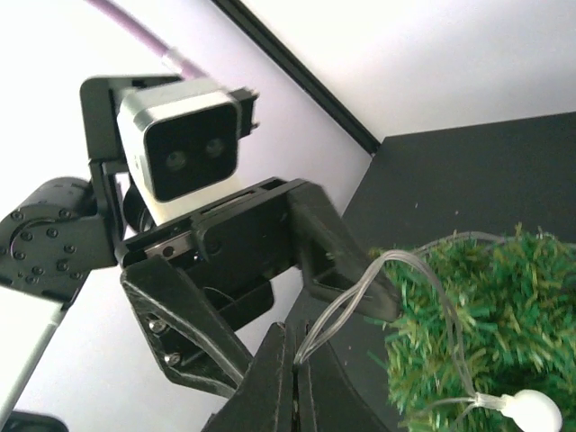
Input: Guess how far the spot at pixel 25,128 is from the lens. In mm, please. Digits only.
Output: 558
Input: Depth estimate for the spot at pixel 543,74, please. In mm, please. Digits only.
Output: 489
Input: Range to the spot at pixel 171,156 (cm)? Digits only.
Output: 13.9
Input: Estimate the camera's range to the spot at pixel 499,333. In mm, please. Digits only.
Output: 210
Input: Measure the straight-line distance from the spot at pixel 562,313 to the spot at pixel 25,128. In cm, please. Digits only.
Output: 70.4
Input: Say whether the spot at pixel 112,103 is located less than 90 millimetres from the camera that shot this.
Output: No
